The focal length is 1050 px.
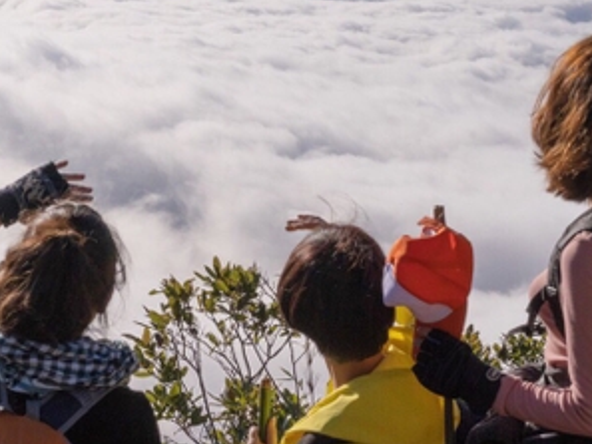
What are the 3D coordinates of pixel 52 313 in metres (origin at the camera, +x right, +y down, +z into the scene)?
(-0.52, 0.19, 2.23)

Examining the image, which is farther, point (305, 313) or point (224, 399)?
point (224, 399)

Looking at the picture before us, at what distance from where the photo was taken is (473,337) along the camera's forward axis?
13.9 ft

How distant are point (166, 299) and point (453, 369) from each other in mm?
2167

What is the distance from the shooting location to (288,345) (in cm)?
404

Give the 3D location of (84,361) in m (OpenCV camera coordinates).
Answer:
(-0.44, 0.29, 2.19)

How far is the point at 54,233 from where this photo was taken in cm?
228

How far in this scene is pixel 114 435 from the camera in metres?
2.24

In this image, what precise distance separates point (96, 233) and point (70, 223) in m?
0.06

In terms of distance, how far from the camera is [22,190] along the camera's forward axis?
8.77 feet

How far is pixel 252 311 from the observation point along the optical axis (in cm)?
399

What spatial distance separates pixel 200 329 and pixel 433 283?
6.98 ft

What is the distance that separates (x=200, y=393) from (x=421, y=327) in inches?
79.5

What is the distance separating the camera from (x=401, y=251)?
2075mm

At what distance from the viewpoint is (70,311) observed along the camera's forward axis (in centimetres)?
226

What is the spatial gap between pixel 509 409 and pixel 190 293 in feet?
6.90

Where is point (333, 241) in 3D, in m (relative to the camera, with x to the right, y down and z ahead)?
(0.08, 0.04, 2.28)

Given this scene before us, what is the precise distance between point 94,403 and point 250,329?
1810mm

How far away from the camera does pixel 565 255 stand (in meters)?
2.04

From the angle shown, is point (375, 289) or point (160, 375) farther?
point (160, 375)

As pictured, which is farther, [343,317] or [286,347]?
[286,347]
